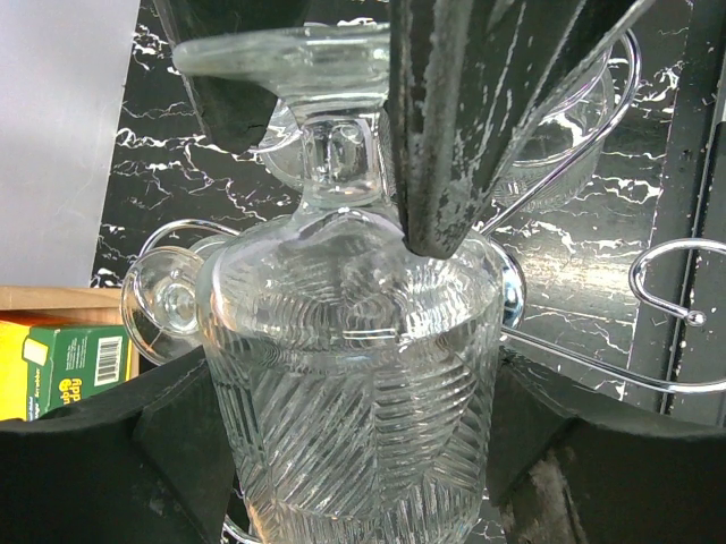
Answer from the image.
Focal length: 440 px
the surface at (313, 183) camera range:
9.2 centimeters
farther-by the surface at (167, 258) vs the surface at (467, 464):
10.2 centimeters
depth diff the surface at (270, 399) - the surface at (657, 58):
-36.8 centimeters
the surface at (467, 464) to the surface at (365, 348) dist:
4.3 centimeters
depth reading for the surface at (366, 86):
8.2 centimeters
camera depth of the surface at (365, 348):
7.8 centimeters
